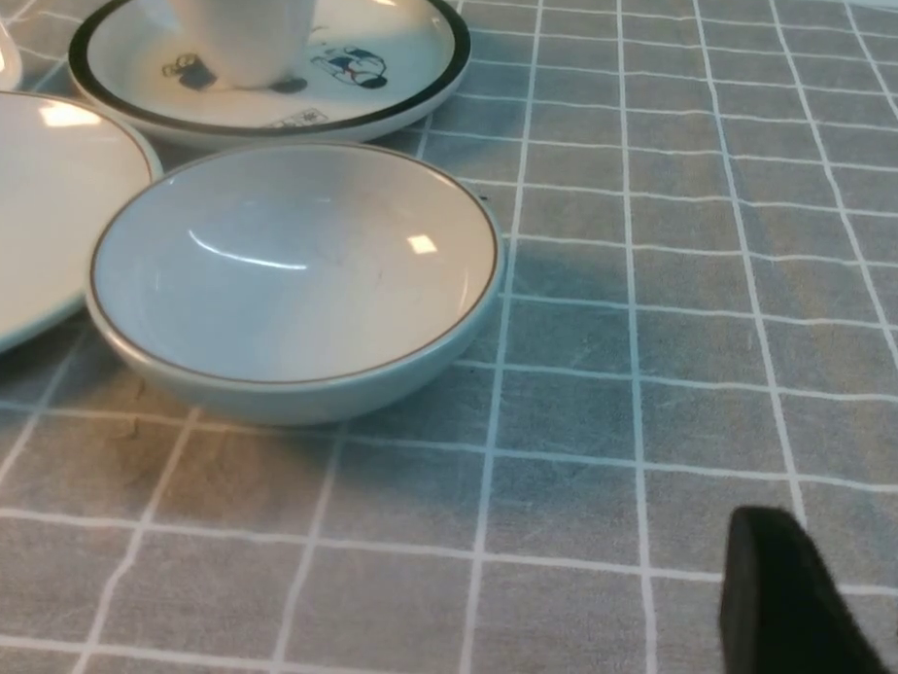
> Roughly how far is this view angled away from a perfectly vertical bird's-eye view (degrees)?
46
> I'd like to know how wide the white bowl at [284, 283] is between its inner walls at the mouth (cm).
11.6
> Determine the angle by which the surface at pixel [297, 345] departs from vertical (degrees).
80
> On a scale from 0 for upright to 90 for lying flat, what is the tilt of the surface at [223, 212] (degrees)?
55
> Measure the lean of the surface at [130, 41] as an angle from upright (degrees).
57
